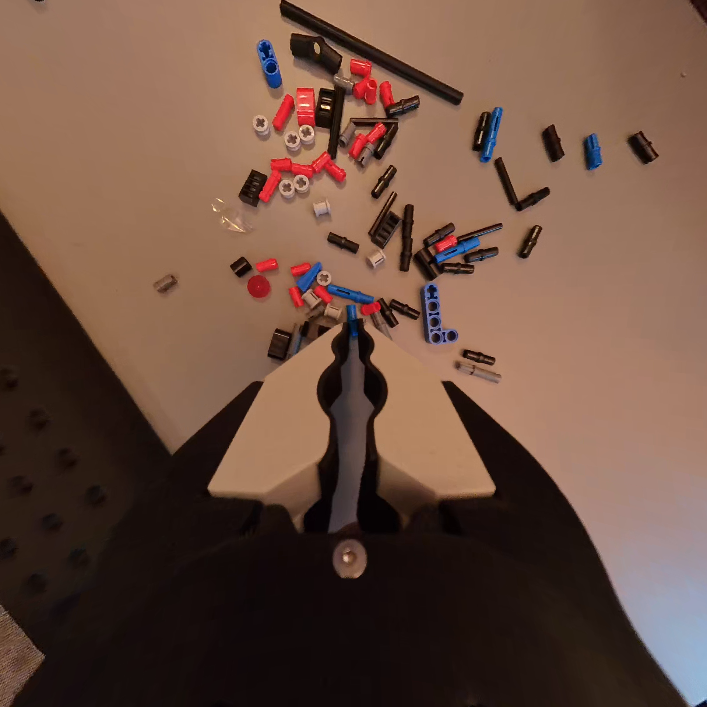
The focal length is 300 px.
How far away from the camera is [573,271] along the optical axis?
6.19 inches

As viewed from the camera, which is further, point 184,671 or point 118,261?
point 118,261

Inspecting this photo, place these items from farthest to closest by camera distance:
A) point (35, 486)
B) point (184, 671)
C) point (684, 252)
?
point (684, 252) > point (35, 486) > point (184, 671)

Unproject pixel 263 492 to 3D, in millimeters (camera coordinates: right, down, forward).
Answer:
(-19, 30, 63)

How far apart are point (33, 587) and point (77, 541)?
0.030 metres

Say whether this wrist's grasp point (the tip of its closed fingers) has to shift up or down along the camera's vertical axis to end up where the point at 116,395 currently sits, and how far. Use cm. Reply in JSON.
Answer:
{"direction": "down", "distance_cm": 3.6}

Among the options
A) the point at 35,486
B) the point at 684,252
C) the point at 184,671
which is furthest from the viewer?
the point at 684,252

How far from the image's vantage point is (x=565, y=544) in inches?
2.17

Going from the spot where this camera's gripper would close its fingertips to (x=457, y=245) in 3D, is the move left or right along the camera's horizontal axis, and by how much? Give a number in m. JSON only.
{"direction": "right", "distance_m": 0.052}

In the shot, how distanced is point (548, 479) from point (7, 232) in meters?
0.237

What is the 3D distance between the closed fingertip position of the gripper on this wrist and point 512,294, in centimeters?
8.5

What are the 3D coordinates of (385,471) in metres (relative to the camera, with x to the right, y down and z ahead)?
(0.007, 0.028, 0.070)

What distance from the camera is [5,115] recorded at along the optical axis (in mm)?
140

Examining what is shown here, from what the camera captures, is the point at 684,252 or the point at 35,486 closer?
the point at 35,486

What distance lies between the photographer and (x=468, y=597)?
0.045 m

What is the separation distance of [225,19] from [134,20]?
42 millimetres

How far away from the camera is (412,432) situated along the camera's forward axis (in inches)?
3.04

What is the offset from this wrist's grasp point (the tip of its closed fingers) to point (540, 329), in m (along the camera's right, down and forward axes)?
(0.100, 0.002, 0.007)

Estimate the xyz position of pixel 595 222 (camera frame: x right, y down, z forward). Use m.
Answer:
(0.127, -0.068, 0.155)

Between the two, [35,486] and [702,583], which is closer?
[35,486]

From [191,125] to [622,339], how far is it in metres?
0.248

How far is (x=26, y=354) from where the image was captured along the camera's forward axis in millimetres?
132

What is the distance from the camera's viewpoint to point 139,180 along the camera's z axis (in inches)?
5.72

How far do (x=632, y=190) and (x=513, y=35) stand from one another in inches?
3.87

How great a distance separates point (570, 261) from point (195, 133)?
201 millimetres

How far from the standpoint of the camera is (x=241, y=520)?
0.192ft

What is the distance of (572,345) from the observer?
160 millimetres
